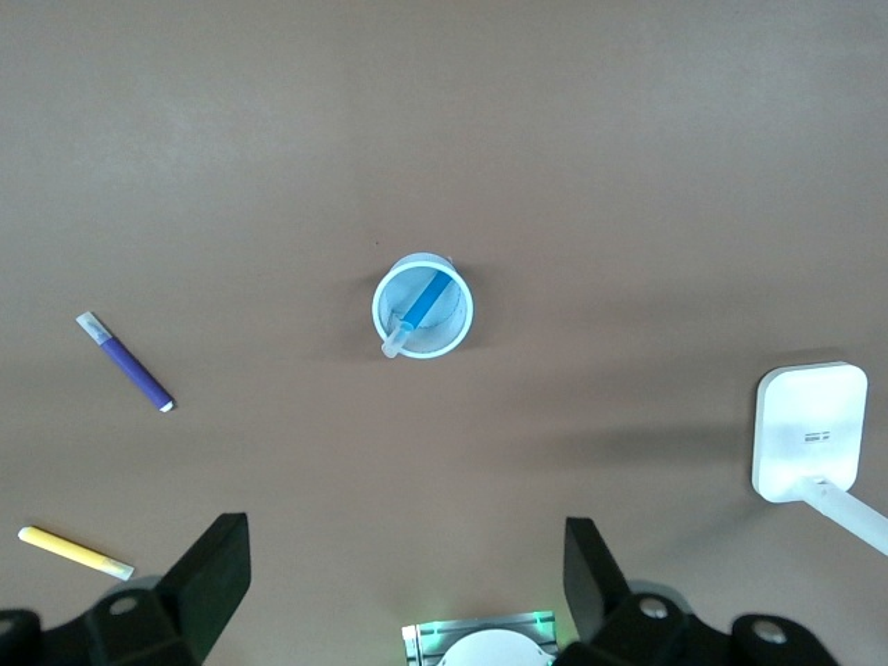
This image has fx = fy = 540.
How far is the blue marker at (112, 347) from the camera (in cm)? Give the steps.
Physical span: about 13.4 cm
Edges: (82, 314), (170, 409)
Span in the image = sqrt((170 - 82)^2 + (409 - 314)^2) = 129 px
Distance = focal length * physical span / span in the image = 540 * 13.4 / 129 = 56.1 cm
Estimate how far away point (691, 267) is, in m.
0.579
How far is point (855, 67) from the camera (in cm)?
53.2
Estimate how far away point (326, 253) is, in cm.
56.2
